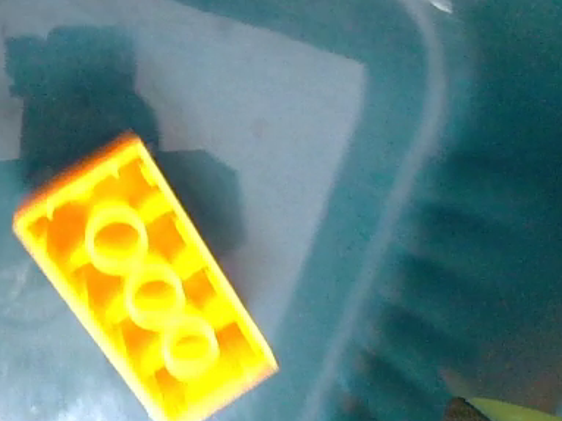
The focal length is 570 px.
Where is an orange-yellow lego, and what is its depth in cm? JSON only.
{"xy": [109, 232], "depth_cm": 12.7}
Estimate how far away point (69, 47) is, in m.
0.133
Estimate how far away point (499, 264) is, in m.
0.138
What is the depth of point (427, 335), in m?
0.152
